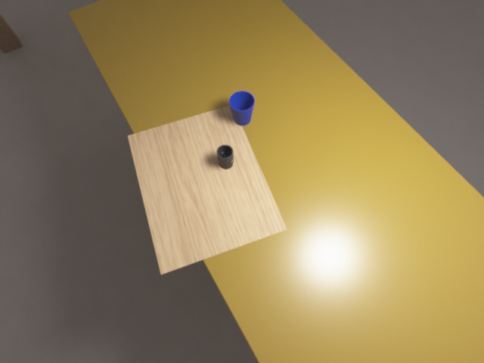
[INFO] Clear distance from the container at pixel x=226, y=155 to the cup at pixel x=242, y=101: 11.8 cm
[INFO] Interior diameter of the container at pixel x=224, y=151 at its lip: 4.4 cm
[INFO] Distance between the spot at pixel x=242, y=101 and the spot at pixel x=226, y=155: 19.9 cm
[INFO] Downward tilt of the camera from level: 64°
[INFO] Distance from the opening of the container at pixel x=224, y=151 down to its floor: 6.2 cm
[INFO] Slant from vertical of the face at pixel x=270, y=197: 89°
